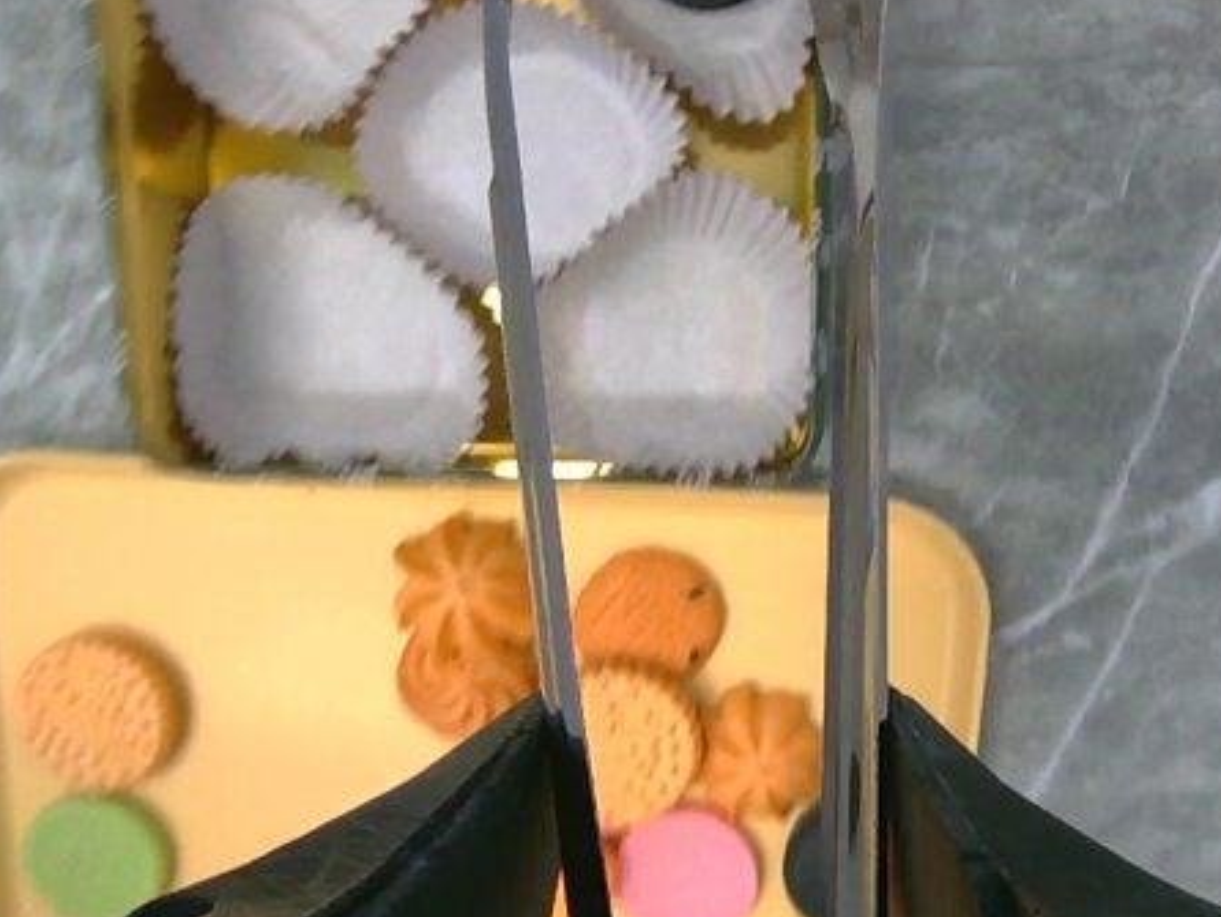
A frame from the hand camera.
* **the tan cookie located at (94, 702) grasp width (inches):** 1.9
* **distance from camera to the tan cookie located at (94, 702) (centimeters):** 31.7
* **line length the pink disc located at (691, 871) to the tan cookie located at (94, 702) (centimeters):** 18.5
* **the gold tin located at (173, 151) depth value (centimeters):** 27.8
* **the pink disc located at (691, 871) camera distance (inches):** 12.7
